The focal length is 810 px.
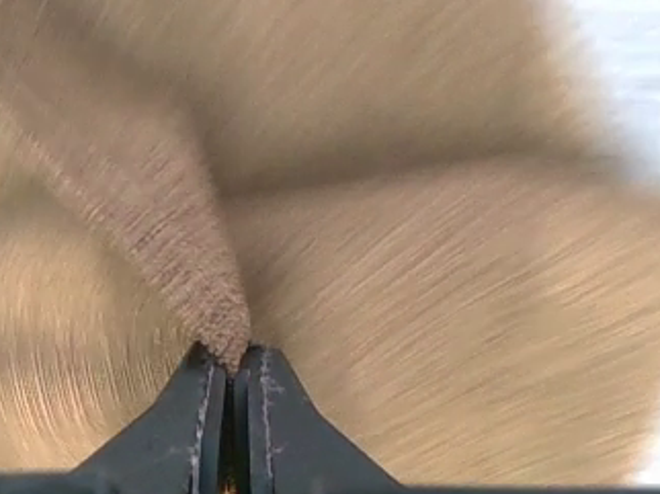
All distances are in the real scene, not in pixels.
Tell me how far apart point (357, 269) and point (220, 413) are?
0.07m

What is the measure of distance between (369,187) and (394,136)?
1.3 centimetres

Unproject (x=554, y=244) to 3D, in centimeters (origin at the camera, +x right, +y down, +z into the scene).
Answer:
(4.8, 0.0, 17.7)

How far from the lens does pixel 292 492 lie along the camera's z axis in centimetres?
7.9

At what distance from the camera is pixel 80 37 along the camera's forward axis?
0.17m

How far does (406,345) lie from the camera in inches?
6.92

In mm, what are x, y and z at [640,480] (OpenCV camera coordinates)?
(79, 60, 211)

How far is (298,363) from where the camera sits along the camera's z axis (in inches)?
6.85

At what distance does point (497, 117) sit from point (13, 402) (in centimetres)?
12.4

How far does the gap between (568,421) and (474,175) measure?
5.9cm

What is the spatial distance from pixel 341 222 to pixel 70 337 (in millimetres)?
64

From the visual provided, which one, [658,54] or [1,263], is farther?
[658,54]

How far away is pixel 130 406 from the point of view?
6.77 inches

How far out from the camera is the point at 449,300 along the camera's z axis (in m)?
0.18

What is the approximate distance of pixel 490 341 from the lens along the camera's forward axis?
17.8 cm

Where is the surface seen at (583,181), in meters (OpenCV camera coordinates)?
(0.054, -0.014, 0.179)

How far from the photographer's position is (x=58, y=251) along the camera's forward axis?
0.558 ft

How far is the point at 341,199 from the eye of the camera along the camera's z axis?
0.578ft

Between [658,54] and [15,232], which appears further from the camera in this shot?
[658,54]
